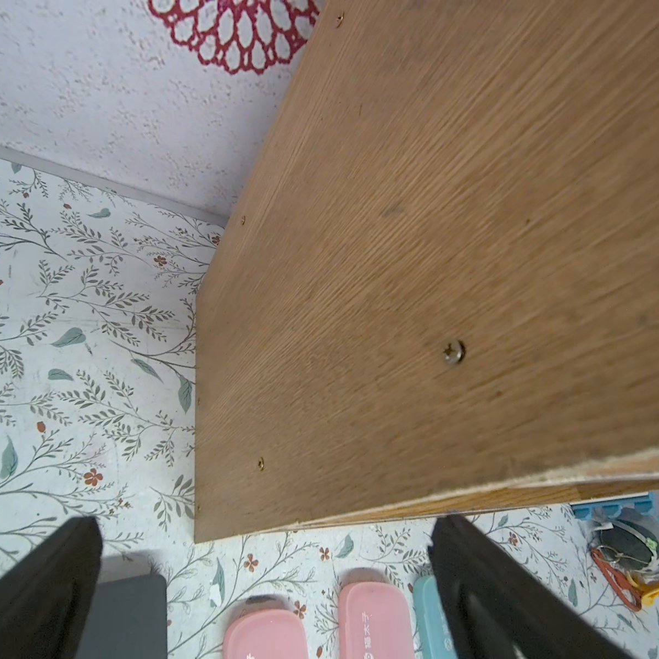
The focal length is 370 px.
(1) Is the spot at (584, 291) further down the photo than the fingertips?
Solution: No
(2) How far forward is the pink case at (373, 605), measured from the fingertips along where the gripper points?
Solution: ~150 mm
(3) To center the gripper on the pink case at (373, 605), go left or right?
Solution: Right
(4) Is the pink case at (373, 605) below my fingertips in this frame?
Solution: Yes
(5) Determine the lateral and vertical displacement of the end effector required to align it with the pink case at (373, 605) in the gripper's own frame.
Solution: Right 97 mm, then down 314 mm
